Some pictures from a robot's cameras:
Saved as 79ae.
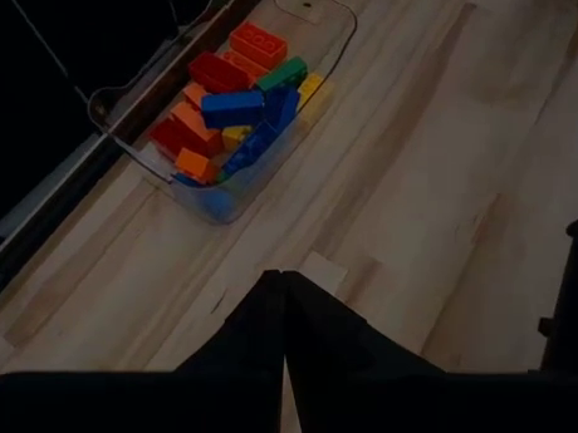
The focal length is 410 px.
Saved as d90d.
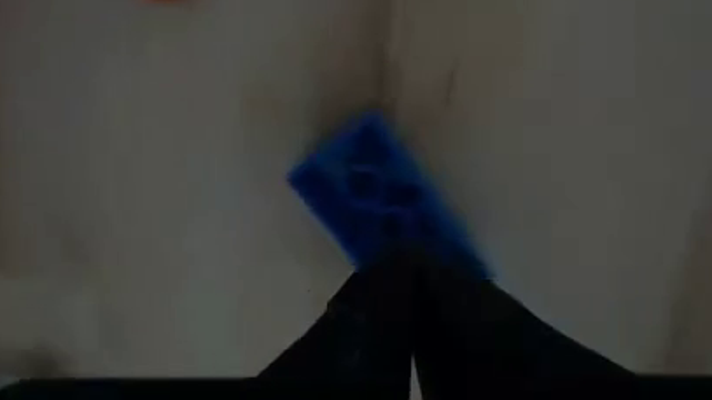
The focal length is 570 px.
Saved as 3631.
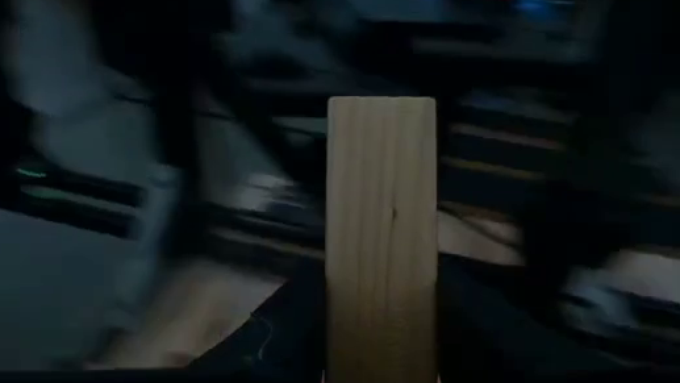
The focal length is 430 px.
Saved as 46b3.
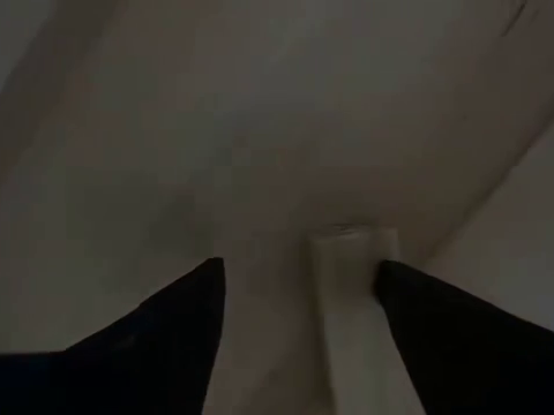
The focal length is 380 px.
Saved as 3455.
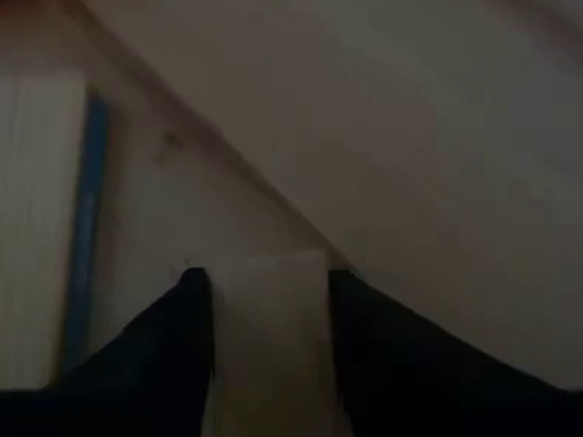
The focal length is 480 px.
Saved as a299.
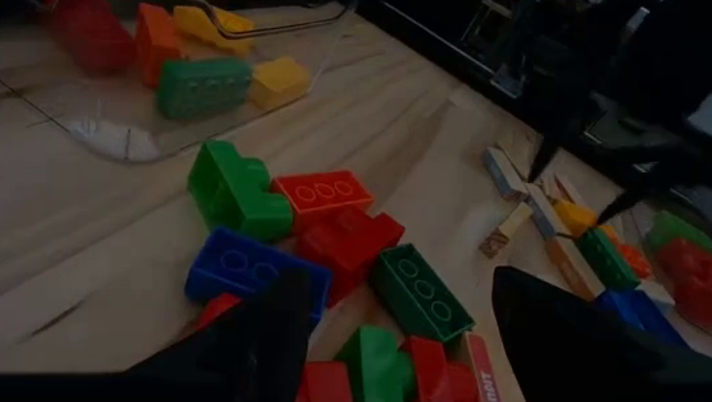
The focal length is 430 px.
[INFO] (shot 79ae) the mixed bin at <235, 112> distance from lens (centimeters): 43.5
